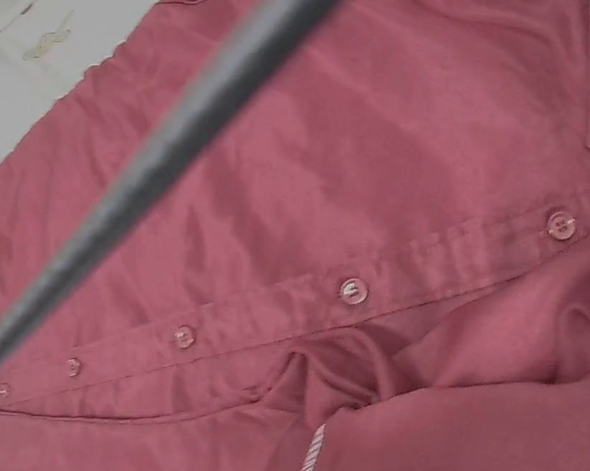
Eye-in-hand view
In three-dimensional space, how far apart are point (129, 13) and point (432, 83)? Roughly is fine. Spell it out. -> Twenty-nine centimetres.
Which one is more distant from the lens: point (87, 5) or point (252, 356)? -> Point (87, 5).
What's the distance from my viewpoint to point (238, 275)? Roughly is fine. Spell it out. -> Nineteen centimetres.
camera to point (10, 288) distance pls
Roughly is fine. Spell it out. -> Twenty-six centimetres.
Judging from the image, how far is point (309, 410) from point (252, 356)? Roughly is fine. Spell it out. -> Four centimetres.
